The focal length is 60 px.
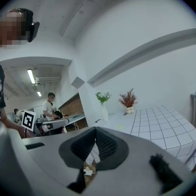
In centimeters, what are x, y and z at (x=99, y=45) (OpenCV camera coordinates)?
(2.7, -86.5, 75.2)

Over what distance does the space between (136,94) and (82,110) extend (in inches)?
64.72

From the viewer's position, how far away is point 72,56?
1221 millimetres

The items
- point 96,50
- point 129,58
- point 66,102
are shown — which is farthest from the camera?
point 66,102

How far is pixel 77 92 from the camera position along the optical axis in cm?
159.8

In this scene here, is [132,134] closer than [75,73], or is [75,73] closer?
[132,134]

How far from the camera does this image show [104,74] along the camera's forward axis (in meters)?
0.998

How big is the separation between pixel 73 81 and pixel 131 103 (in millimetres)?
1185

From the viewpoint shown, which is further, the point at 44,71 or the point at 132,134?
the point at 44,71

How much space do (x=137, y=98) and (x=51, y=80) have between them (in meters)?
3.831

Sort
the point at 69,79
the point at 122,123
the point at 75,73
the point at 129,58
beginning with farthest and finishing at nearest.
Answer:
1. the point at 69,79
2. the point at 75,73
3. the point at 129,58
4. the point at 122,123

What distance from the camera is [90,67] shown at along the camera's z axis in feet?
3.259

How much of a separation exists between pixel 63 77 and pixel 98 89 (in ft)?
7.650

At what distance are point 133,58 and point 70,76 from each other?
1.330m

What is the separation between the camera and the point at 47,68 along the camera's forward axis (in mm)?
2058

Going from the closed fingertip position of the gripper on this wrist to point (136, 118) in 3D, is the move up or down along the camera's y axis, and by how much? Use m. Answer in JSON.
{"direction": "down", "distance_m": 0.138}

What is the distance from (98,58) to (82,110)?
1.587 meters

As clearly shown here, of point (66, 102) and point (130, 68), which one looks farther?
point (66, 102)

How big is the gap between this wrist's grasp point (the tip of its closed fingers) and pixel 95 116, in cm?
106.1

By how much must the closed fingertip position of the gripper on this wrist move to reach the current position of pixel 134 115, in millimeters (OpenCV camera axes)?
(397, 130, 443)

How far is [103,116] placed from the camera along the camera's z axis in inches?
23.37

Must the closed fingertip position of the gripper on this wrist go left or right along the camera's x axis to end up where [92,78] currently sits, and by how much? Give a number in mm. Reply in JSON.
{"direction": "left", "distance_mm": 87}

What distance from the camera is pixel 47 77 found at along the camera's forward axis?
2.288 m

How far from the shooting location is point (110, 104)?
3.356 ft

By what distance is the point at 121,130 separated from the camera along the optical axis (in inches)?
14.72

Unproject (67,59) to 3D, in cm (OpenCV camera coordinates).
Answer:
(-73.7, -92.9, 113.3)

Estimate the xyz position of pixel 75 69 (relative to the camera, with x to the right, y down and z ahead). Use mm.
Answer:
(-450, -579, 1069)
